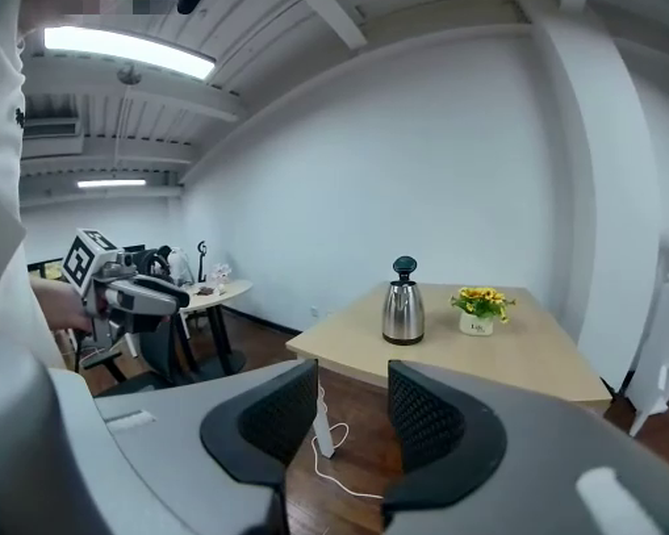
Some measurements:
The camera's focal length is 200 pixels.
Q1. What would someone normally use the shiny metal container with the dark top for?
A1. Holding and pouring hot drinks

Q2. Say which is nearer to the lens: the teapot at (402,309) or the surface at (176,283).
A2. The teapot at (402,309).

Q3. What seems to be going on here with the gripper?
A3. Approaching a table, perhaps to grasp something

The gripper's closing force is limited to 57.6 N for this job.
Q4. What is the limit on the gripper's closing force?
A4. The closing force is limited to 57.6 N.

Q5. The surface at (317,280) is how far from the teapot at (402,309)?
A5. 1.37 m.

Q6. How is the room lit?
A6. By bright white ceiling tube lights

